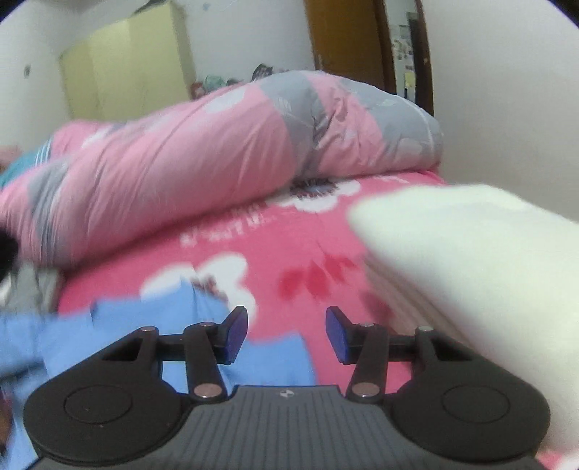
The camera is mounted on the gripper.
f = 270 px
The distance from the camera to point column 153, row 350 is 8 cm.
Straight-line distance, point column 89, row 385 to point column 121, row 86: 216 cm.
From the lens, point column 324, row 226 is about 49 cm away.
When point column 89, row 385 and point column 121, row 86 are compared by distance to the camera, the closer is point column 89, row 385.
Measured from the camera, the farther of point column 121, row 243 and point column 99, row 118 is point column 99, row 118.
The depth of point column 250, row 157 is 48 cm.
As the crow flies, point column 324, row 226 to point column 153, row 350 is 43 cm.
